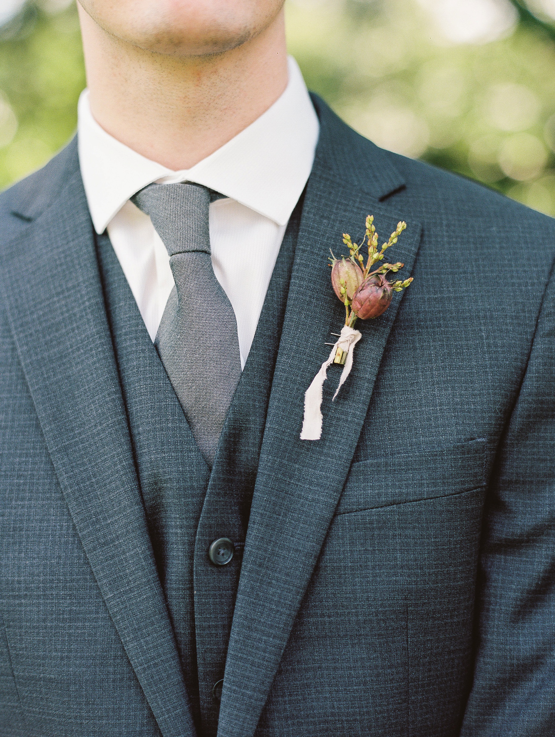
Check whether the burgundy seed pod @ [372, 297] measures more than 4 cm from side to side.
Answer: no
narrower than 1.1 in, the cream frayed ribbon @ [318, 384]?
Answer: yes
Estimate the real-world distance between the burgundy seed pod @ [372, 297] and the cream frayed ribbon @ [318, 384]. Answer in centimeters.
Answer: around 5.8 cm
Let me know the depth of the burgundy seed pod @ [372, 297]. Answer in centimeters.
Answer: around 55.2 cm
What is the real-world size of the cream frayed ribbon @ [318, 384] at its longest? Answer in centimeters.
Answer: around 6.9 cm
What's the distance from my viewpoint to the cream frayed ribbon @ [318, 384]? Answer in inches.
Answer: around 22.1 in
